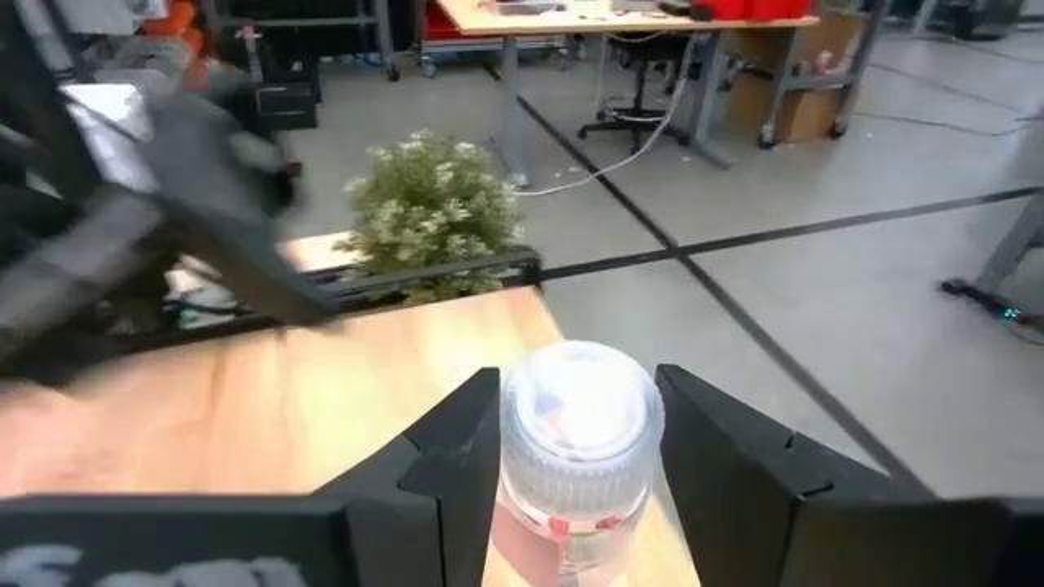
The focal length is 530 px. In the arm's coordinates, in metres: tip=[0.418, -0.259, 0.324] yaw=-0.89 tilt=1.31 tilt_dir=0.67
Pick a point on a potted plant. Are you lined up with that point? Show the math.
Potted plant: at (434, 206)
Going straight down, the gripper lands at: (575, 386)
Error right in the image ≈ -0.088 m
Error up in the image ≈ 0.353 m
Image right, in the arm's axes = (cos(yaw), sin(yaw)) = (cos(-0.89), sin(-0.89)) = (0.629, -0.777)
Image up, in the arm's axes = (-sin(yaw), cos(yaw)) = (0.777, 0.629)
Move = error right * image right + error up * image up = -0.088 * (0.629, -0.777) + 0.353 * (0.777, 0.629) = (0.219, 0.290) m
Goal = tip + move = (0.418, -0.259) + (0.219, 0.290) = (0.637, 0.031) m
Distance to move = sqrt(0.219^2 + 0.290^2) = 0.363 m
Lined up (within 0.02 m)? 0.363 >= 0.02, so no
